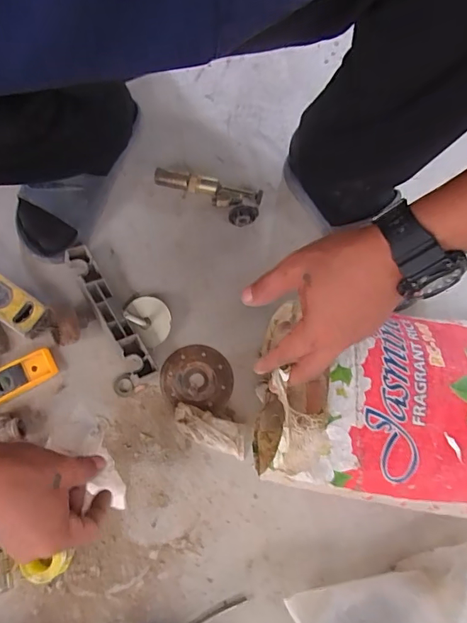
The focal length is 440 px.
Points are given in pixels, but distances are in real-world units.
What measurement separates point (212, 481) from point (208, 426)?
0.068 metres

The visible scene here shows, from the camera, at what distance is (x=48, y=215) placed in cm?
56.2

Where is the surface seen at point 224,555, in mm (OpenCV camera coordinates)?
(-12, 290, 496)

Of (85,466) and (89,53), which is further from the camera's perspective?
(85,466)

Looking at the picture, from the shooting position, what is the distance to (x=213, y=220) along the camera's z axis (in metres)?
0.623

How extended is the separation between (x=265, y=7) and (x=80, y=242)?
1.321 ft

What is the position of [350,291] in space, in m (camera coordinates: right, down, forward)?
(0.083, -0.012, 0.325)

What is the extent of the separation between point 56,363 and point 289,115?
505 millimetres

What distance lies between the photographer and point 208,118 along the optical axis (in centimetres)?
68.5

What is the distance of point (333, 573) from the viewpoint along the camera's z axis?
50.5cm

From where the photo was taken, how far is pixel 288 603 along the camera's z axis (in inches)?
18.04

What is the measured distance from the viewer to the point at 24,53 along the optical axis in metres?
0.243

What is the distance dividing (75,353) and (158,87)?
0.422m

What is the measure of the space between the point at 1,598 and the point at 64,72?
0.537 m

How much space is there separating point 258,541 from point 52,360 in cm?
33.8

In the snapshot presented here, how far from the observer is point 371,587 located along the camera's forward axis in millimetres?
465

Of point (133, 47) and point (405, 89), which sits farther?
point (405, 89)

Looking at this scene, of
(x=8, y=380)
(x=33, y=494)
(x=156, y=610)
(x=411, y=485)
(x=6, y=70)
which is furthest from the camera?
(x=8, y=380)

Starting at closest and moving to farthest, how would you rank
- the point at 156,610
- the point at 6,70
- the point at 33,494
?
the point at 6,70 → the point at 33,494 → the point at 156,610

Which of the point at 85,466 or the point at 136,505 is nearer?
the point at 85,466

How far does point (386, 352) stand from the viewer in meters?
0.449

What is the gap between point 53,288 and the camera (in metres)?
0.572

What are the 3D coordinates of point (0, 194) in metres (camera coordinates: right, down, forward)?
(-0.331, -0.162, 0.602)
